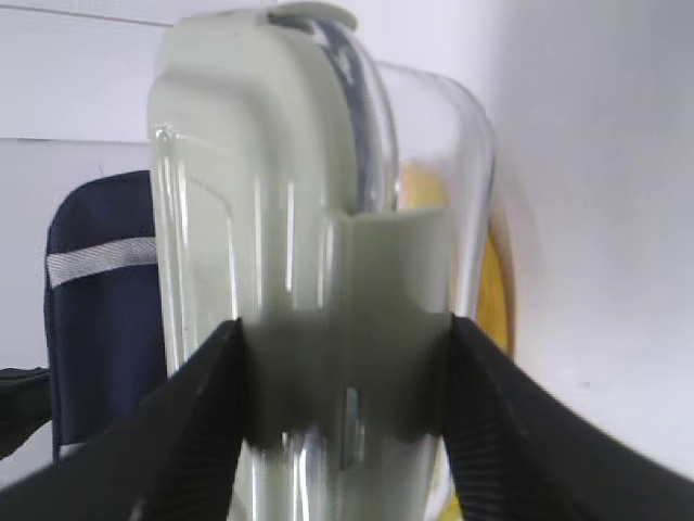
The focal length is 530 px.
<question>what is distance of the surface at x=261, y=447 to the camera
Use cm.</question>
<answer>11.0</answer>
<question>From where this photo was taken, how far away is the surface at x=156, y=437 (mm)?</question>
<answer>73</answer>
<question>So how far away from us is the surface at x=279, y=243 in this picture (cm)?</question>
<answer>9.4</answer>
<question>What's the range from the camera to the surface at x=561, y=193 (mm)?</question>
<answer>208</answer>
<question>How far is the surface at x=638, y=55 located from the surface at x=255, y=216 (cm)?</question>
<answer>14.6</answer>
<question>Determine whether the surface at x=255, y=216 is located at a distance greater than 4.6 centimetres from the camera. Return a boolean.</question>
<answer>true</answer>
